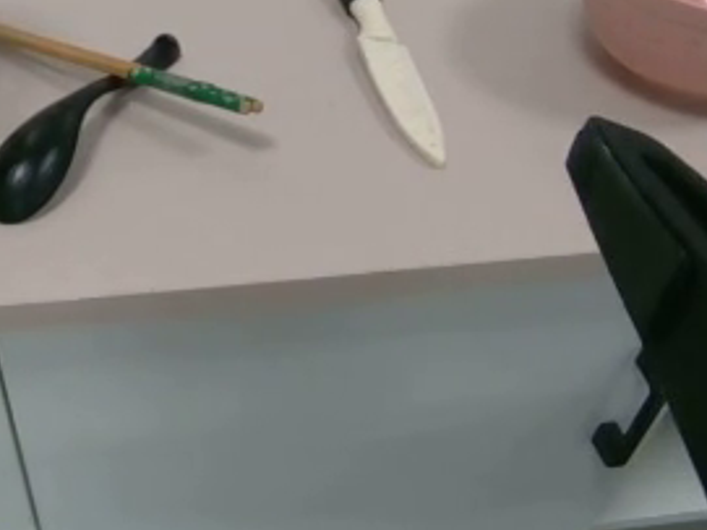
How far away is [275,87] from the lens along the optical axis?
1.540 ft

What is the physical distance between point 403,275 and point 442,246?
25 millimetres

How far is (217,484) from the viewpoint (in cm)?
50.7

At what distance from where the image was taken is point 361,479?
0.54 metres

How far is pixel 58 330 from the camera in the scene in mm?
372

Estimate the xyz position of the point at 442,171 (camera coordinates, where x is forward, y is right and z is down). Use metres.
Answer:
(0.434, 0.041, -0.046)

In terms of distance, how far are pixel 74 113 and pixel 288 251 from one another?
124mm

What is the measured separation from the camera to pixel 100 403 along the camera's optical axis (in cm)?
41.9

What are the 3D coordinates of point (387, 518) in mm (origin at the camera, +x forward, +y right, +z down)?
(589, 19, 165)

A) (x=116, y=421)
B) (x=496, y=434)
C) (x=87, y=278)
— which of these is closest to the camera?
(x=87, y=278)

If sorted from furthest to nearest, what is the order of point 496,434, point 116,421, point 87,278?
point 496,434 > point 116,421 > point 87,278

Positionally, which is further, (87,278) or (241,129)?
(241,129)

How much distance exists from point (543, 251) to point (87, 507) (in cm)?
29.5

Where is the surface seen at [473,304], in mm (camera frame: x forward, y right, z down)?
(435, 55, 18)

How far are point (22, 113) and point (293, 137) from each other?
145mm

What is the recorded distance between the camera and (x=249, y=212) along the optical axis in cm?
39.6

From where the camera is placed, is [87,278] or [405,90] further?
[405,90]

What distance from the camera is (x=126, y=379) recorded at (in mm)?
409

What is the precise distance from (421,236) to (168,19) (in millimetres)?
228

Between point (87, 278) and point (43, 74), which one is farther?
point (43, 74)

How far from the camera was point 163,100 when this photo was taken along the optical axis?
1.477 feet

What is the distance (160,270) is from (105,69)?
136 millimetres

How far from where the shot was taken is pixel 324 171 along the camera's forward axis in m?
0.42
